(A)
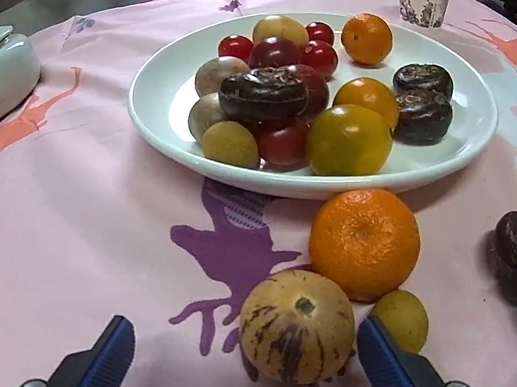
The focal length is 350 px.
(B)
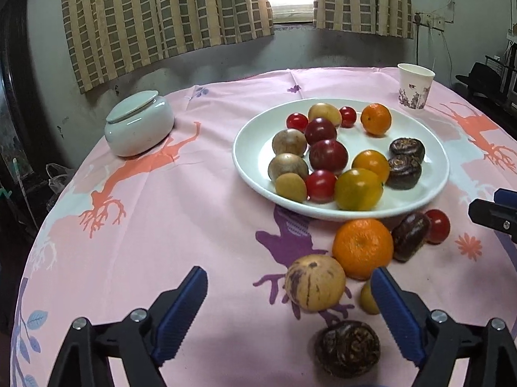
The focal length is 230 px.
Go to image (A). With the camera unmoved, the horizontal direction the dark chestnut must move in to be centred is left.
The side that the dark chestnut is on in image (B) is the right.
